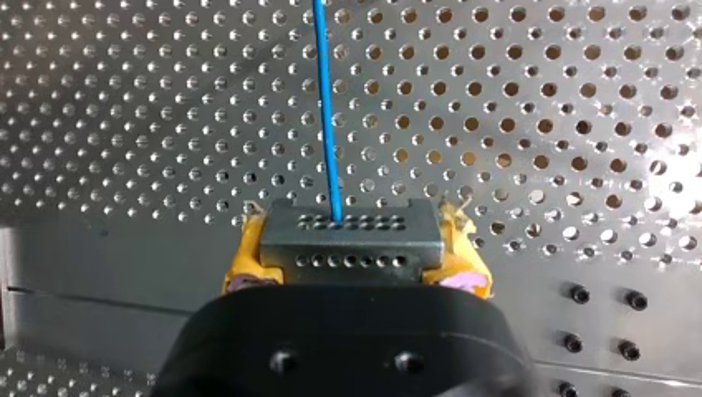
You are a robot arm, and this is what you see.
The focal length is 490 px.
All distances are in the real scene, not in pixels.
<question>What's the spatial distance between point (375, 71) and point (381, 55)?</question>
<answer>1.0 centimeters</answer>
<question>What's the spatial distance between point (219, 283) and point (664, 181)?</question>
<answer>28.2 centimeters</answer>
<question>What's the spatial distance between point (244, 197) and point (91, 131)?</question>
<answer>12.3 centimeters</answer>
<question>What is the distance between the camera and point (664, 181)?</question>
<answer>27.0 centimeters</answer>
